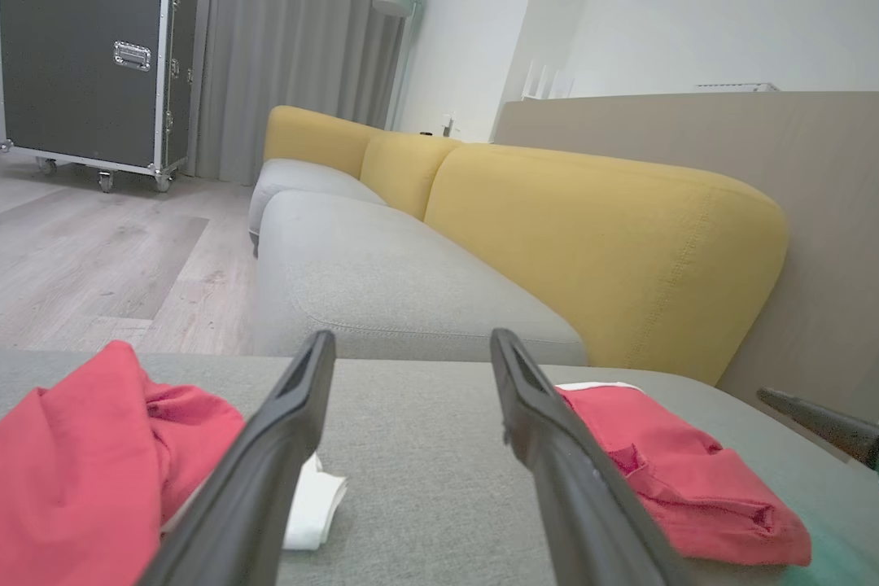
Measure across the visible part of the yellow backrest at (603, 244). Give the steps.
True size ≈ 40.8 cm
Endpoints: (587, 348), (617, 160)
Size in the image = sqrt((617 - 587)^2 + (348 - 160)^2) = 190 px
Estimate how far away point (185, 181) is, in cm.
275.6
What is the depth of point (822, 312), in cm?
69.8
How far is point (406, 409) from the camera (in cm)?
31.5
